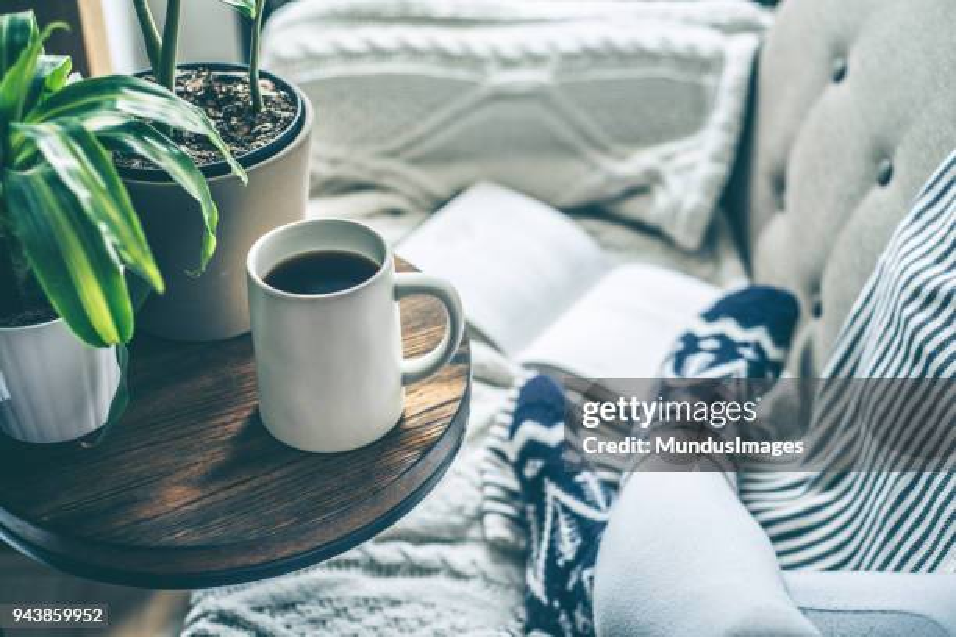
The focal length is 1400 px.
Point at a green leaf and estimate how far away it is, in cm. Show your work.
Pixel: (131, 105)
Edges: (50, 96), (244, 170)
Span in the image = √((244 - 50)² + (170 - 96)²) = 208 px
Physical span ≈ 9.4 cm
Depth = focal length × physical span / span in the image = 1400 × 9.4 / 208 = 63.3 cm
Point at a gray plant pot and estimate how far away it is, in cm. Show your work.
Pixel: (236, 230)
Edges: (158, 333), (299, 92)
Span in the image = √((299 - 158)² + (333 - 92)²) = 279 px
Physical span ≈ 14.5 cm
Depth = focal length × physical span / span in the image = 1400 × 14.5 / 279 = 72.8 cm
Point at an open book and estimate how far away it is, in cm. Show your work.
Pixel: (553, 286)
Edges: (416, 230), (672, 339)
Span in the image = √((672 - 416)² + (339 - 230)²) = 278 px
Physical span ≈ 20.9 cm
Depth = focal length × physical span / span in the image = 1400 × 20.9 / 278 = 105.3 cm
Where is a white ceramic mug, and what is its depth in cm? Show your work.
Pixel: (338, 341)
Edges: (336, 219), (338, 450)
Span in the image = √((338 - 336)² + (450 - 219)²) = 231 px
Physical span ≈ 11.3 cm
Depth = focal length × physical span / span in the image = 1400 × 11.3 / 231 = 68.5 cm
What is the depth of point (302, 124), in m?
0.74
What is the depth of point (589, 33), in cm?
112.5
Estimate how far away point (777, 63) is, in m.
1.07
